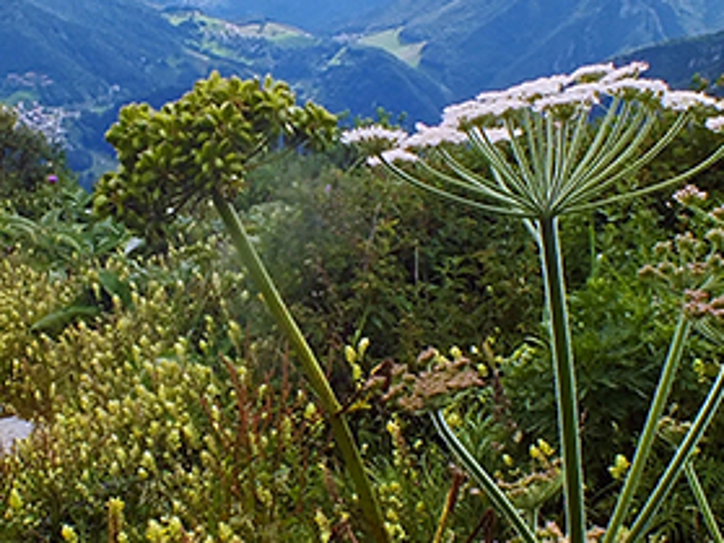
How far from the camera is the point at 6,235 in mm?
13981

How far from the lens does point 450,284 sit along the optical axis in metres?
6.02

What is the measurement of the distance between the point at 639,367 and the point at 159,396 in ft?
7.79

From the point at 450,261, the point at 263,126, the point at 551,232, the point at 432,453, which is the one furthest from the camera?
the point at 450,261

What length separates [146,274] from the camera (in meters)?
8.71

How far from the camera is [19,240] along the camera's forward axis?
519 inches

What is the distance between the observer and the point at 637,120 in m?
2.01

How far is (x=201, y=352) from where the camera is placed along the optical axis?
7070 millimetres

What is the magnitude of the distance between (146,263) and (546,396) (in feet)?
19.7

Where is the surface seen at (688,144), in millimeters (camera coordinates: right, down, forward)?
(2165, -863, 7431)

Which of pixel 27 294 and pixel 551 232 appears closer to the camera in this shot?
pixel 551 232

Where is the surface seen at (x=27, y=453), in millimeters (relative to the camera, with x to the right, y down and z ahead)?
(-1735, 939, 4938)

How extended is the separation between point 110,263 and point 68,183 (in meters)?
10.9

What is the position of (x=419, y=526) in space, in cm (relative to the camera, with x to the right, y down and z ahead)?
(20, 99, 395)

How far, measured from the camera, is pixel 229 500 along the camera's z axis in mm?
4064

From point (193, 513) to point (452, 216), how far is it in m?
3.32

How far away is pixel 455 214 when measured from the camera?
6912 mm

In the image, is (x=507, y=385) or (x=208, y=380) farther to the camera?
(x=208, y=380)

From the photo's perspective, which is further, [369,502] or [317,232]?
[317,232]

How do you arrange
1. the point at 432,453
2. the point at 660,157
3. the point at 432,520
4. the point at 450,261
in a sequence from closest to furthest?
the point at 432,520 → the point at 432,453 → the point at 450,261 → the point at 660,157

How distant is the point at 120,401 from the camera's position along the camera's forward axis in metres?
5.49

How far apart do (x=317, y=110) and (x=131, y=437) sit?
136 inches

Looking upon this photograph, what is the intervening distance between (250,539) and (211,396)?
1.55 metres
